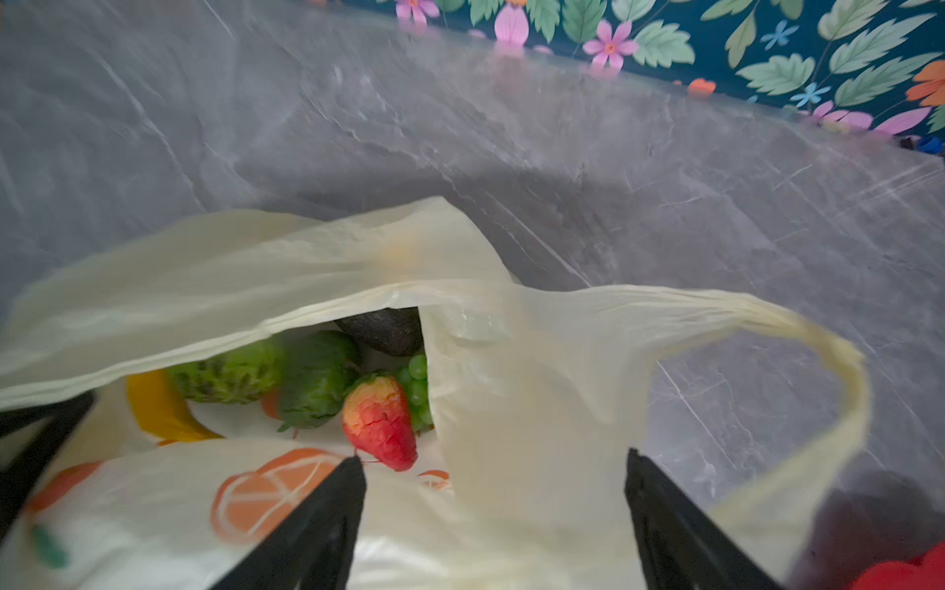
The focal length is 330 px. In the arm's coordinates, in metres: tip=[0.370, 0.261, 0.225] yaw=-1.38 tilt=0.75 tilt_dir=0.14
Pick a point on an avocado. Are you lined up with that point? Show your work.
Avocado: at (383, 329)
Going straight down, the gripper lands at: (478, 414)
Offset right in the image ~ -0.076 m
Offset up in the image ~ 0.064 m
Image right, in the arm's axes = (cos(yaw), sin(yaw)) = (cos(-1.38), sin(-1.38)) = (0.190, -0.982)
Image up, in the arm's axes = (-sin(yaw), cos(yaw)) = (0.982, 0.190)
Move = offset right * image right + offset up * image up = -0.076 * (0.190, -0.982) + 0.064 * (0.982, 0.190) = (0.048, 0.087) m
Target = tip + move = (0.370, 0.261) + (0.048, 0.087) = (0.418, 0.348) m
Distance to move = sqrt(0.048**2 + 0.087**2) = 0.099 m
Lined up (within 0.02 m)? 0.099 >= 0.02, so no
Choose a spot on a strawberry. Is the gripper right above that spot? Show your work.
Strawberry: at (381, 427)
Going straight down, the gripper lands at: (478, 414)
Offset right in the image ~ -0.068 m
Offset up in the image ~ -0.003 m
Image right, in the arm's axes = (cos(yaw), sin(yaw)) = (cos(-1.38), sin(-1.38)) = (0.190, -0.982)
Image up, in the arm's axes = (-sin(yaw), cos(yaw)) = (0.982, 0.190)
Move = offset right * image right + offset up * image up = -0.068 * (0.190, -0.982) + (-0.003) * (0.982, 0.190) = (-0.016, 0.066) m
Target = tip + move = (0.370, 0.261) + (-0.016, 0.066) = (0.354, 0.327) m
Distance to move = sqrt((-0.016)**2 + 0.066**2) = 0.068 m
Lined up (within 0.02 m)? 0.068 >= 0.02, so no
